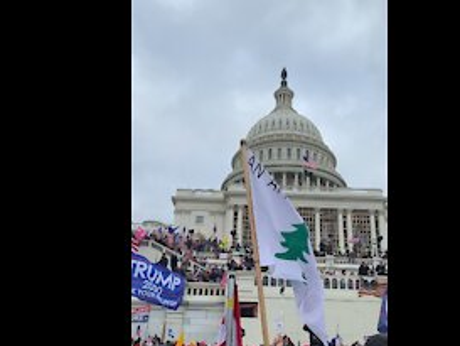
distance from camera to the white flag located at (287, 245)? 167.0 inches
